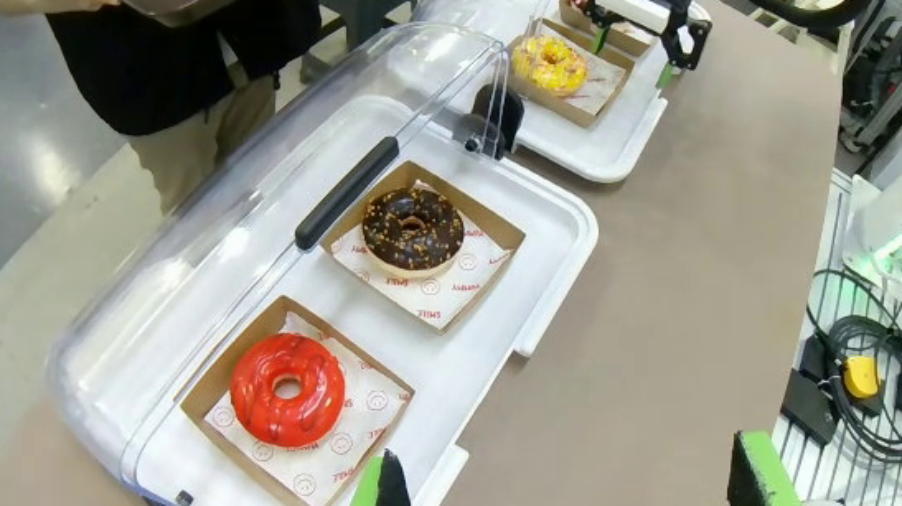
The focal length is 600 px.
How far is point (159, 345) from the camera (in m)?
0.307
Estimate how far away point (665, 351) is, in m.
0.559
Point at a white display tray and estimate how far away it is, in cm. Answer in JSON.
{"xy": [452, 366], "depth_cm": 50.2}
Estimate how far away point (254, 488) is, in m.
0.412
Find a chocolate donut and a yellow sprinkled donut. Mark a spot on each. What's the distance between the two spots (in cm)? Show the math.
Chocolate donut: at (411, 226), depth ≈ 52.9 cm
Yellow sprinkled donut: at (543, 61), depth ≈ 68.4 cm
Gap in the image plane ≈ 24.8 cm
Depth gap = 68.4 - 52.9 = 15.5 cm
Total distance = √(gap in the image plane² + depth gap²) = √(24.8² + 15.5²) = 29.2 cm
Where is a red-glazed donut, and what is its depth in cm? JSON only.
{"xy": [294, 421], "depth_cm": 42.1}
